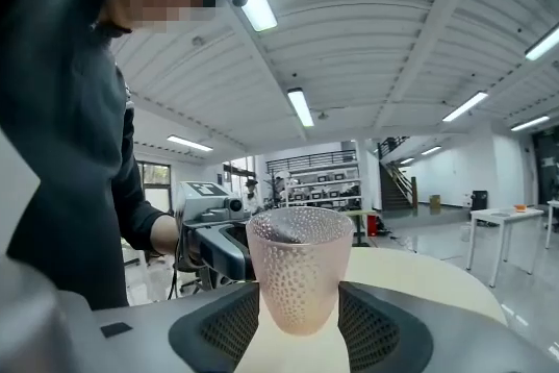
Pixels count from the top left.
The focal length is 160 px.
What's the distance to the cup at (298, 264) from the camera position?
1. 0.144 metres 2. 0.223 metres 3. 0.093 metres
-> 3
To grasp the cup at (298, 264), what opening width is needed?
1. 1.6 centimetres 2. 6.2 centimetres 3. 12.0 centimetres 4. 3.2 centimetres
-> 2
